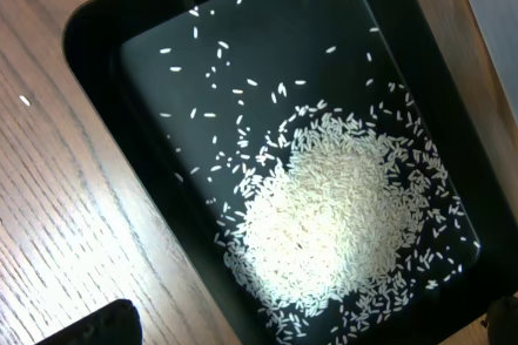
1. Does the end effector need a leftward or rightward shift to align with the black tray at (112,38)?
Left
2. What is the projected distance from the fingertips to the black tray along the approach direction? (Unit: centimeters)
About 16.1 centimeters
